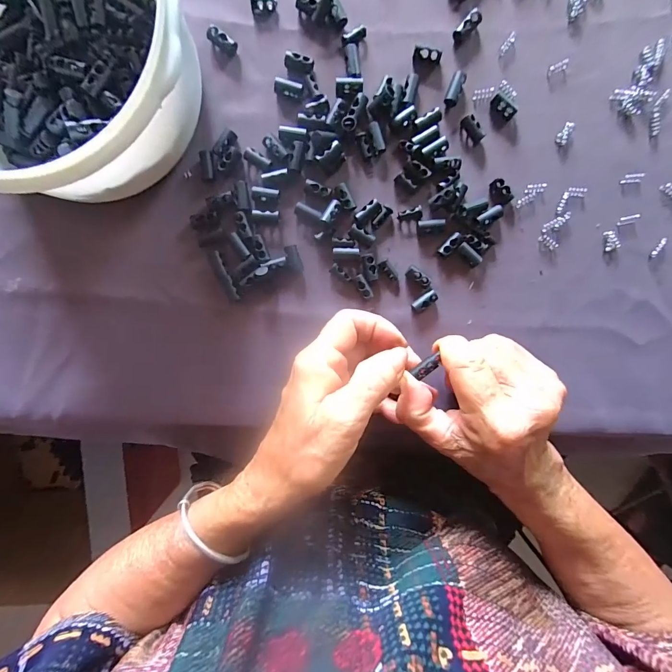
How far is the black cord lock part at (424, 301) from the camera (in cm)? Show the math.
Edges: (412, 309), (437, 293)
Real size ≈ 2.1 cm
Size in pixels = sqrt((437 - 412)^2 + (309 - 293)^2) = 30 px
Focal length ≈ 350 px
Depth = focal length * real size / size in pixels = 350 * 2.1 / 30 = 24.5 cm
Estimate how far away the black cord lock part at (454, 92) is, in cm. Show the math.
Edges: (461, 70), (447, 110)
Real size ≈ 2.8 cm
Size in pixels = sqrt((461 - 447)^2 + (110 - 70)^2) = 42 px
Depth = focal length * real size / size in pixels = 350 * 2.8 / 42 = 23.3 cm
